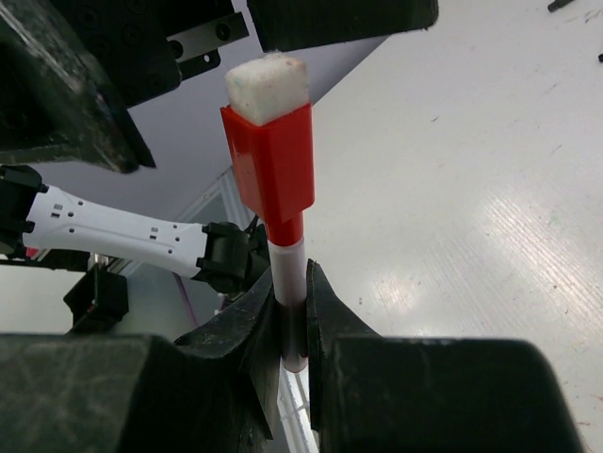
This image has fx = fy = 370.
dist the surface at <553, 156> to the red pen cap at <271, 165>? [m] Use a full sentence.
The estimated distance from the red pen cap at <271, 165> to the surface at <553, 156> is 0.463 metres.
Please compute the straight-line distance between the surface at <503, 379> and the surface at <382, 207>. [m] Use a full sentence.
The real-world distance between the surface at <503, 379> and the surface at <382, 207> is approximately 0.515 metres.
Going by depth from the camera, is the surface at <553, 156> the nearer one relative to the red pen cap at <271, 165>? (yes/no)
No
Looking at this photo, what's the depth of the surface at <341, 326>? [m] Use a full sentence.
As far as I can tell, the surface at <341, 326> is 0.083 metres from the camera.
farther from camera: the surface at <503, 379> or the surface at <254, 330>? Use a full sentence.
Of the surface at <503, 379> and the surface at <254, 330>, the more distant from the viewpoint is the surface at <254, 330>.
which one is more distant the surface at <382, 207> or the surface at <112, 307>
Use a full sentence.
Comparing the surface at <112, 307> and the surface at <382, 207>, the more distant object is the surface at <112, 307>.
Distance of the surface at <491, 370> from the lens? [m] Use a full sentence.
The surface at <491, 370> is at a depth of 0.032 metres.
